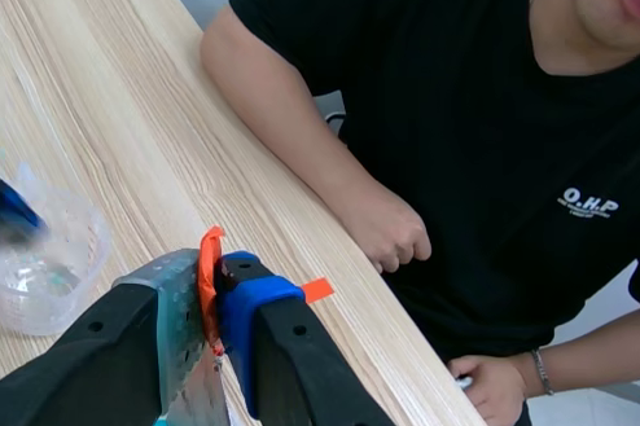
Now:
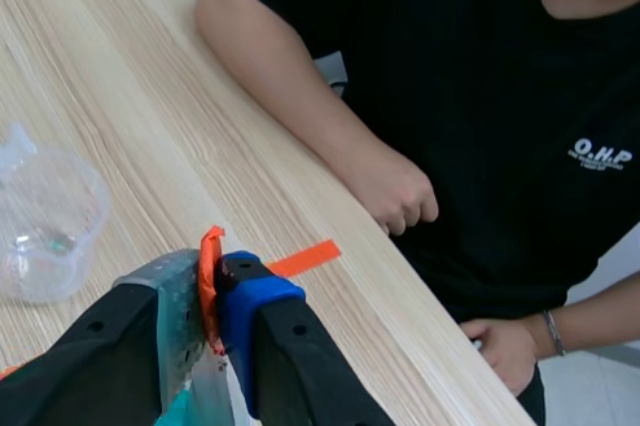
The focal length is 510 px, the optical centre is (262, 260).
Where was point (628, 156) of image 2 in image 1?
[615, 205]
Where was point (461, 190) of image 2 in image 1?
[453, 231]
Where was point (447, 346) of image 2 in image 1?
[433, 386]
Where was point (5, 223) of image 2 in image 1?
[8, 255]
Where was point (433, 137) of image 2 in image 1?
[427, 179]
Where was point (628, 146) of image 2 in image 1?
[615, 197]
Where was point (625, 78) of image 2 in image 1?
[612, 134]
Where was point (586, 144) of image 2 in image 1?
[574, 193]
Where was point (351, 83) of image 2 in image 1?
[349, 119]
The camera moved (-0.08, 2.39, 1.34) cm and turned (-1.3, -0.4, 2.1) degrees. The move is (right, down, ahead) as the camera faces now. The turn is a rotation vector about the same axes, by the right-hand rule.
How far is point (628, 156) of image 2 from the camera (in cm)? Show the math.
In image 1: (615, 205)
Lens distortion: too large to triangulate
Estimated depth ≈ 49.5 cm
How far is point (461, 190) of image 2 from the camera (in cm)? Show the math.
In image 1: (453, 231)
Lens distortion: small
Corrected for the turn = (453, 231) rotated by (1.3, 0.4, -2.1) degrees = (456, 212)
Shift in y = 212 − 190 = 22 px
Pixels from centre = 212 − 260 = -48 px
Depth = (focal length × move down − pixels from centre × move ahead) ÷ shift = (510 × 2.39 − (-48) × 1.34) ÷ 22 = (1218.9 − (-64.32)) ÷ 22 = 1283.22 ÷ 22 = 58.3 cm
